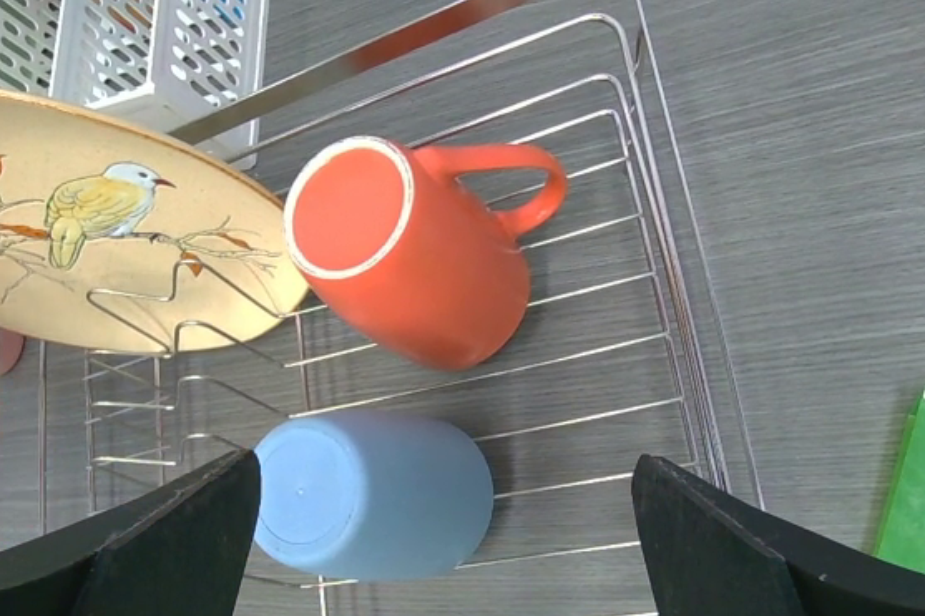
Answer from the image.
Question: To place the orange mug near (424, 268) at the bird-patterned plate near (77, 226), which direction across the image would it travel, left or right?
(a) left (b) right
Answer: (a) left

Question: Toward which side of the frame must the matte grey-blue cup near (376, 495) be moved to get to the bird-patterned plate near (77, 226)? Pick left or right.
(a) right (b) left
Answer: (b) left

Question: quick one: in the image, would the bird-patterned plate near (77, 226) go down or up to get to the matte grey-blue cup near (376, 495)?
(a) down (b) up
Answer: (a) down

